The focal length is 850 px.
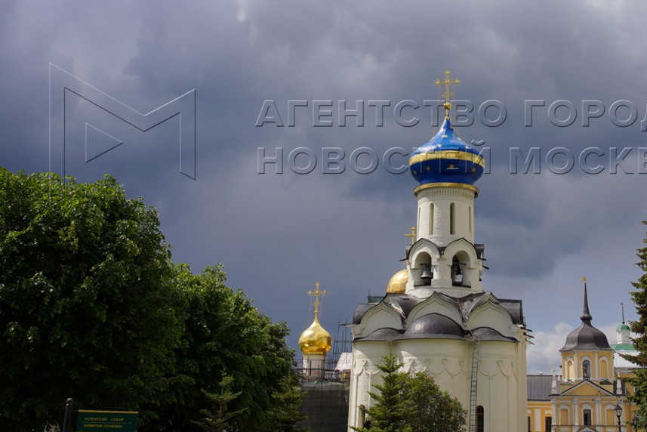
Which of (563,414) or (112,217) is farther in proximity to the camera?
(563,414)

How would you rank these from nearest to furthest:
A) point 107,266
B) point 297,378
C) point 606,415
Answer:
point 107,266 < point 297,378 < point 606,415

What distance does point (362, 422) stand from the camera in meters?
44.5

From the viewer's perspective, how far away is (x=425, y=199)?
161 ft

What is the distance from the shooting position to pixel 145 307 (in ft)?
62.4

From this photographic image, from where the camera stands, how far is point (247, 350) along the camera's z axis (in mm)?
27977

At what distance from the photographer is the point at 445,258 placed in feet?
156

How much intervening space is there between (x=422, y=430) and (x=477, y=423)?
313 inches

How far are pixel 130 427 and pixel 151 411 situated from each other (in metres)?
9.93

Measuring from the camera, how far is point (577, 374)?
72.5 m

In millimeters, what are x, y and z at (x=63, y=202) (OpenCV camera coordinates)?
(-5440, -341, 18809)

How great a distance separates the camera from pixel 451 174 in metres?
48.5

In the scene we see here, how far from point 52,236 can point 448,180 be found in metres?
32.6

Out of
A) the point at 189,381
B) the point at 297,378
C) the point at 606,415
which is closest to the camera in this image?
the point at 189,381

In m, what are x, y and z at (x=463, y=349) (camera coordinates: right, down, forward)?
(7.12, 6.69, 43.28)

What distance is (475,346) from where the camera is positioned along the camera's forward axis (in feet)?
144

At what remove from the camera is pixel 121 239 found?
1856cm

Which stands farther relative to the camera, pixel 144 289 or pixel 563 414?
pixel 563 414

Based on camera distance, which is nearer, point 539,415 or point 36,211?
point 36,211

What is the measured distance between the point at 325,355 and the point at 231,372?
113 feet

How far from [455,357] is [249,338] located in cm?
1778

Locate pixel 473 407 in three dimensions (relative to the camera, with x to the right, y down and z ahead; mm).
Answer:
(7533, 9447, 42772)

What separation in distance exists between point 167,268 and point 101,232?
1.85 metres
